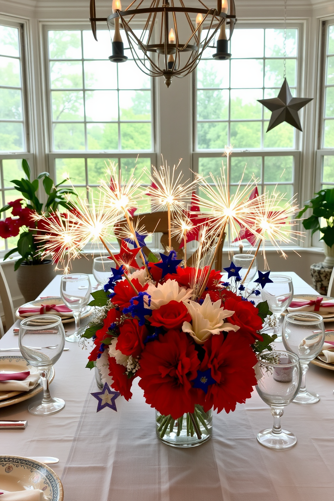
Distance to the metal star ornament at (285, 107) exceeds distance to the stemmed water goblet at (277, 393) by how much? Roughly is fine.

approximately 2.0 m

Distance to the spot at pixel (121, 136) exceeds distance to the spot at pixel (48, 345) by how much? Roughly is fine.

approximately 2.5 m

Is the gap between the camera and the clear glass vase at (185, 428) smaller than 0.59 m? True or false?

false

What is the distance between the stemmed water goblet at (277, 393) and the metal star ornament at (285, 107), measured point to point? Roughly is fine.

approximately 2.3 m

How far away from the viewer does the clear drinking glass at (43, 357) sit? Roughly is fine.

approximately 1.5 m

